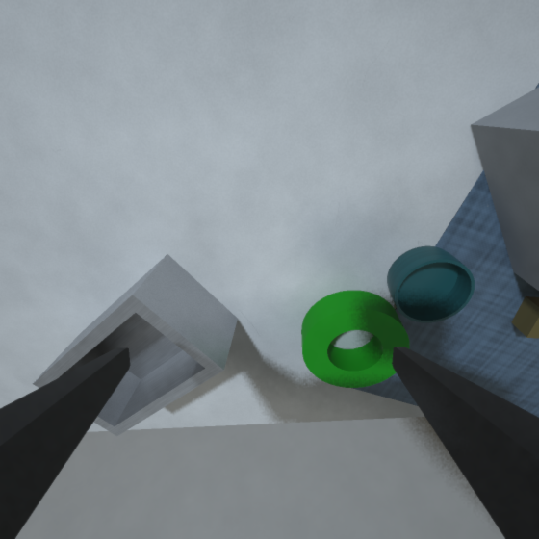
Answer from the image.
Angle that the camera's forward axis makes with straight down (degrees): 29
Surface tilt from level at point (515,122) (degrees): 90
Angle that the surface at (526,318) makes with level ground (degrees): 90
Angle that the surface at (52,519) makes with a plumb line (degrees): 0
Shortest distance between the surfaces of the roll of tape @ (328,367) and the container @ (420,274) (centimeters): 0.4
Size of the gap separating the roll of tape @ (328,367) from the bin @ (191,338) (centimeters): 4.2
